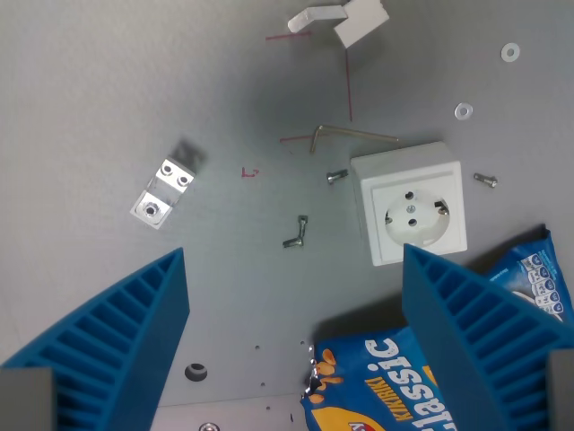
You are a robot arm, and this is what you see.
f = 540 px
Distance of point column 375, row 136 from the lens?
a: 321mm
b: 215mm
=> a
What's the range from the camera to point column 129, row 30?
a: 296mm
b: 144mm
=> a
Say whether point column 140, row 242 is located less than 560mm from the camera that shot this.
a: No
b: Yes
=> b
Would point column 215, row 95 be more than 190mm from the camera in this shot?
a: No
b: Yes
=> b
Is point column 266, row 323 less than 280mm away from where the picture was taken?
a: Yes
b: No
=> b
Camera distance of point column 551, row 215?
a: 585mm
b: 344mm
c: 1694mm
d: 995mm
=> b
